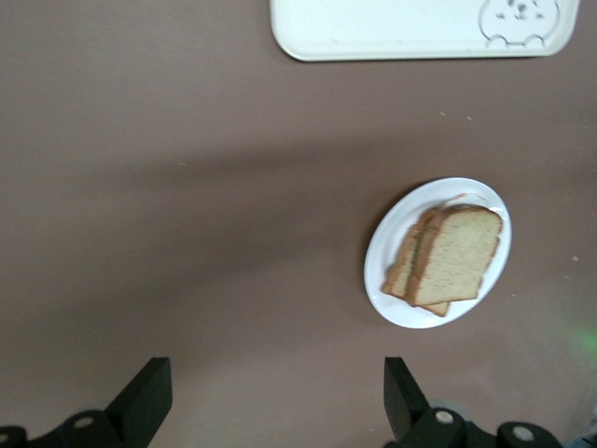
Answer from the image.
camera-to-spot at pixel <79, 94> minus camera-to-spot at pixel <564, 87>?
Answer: -14.0cm
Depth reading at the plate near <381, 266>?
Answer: 48.1cm
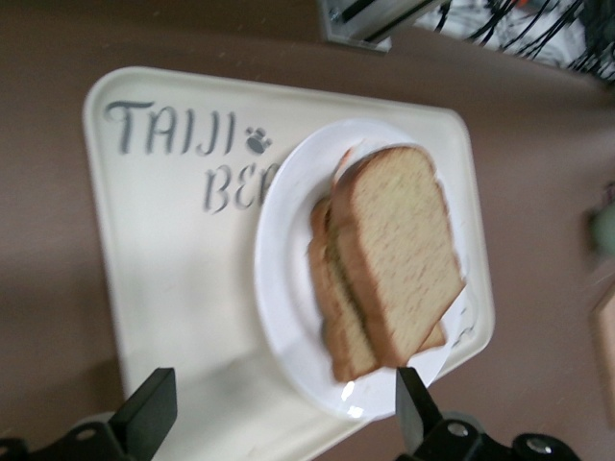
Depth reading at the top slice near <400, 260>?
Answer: 26.8cm
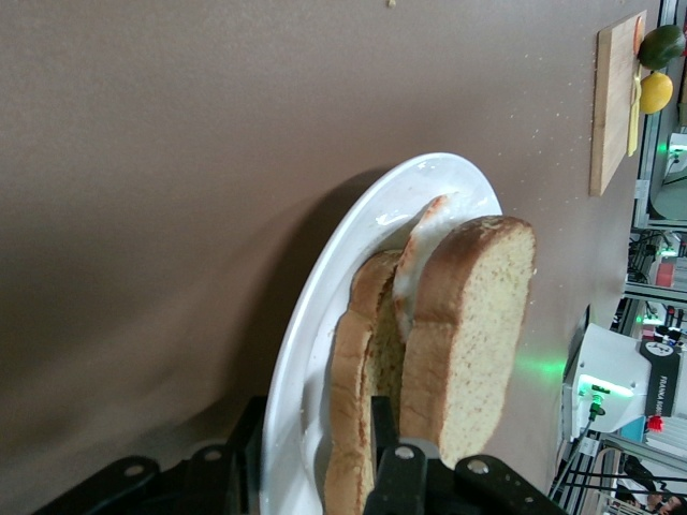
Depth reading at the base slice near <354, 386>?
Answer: 15.5cm
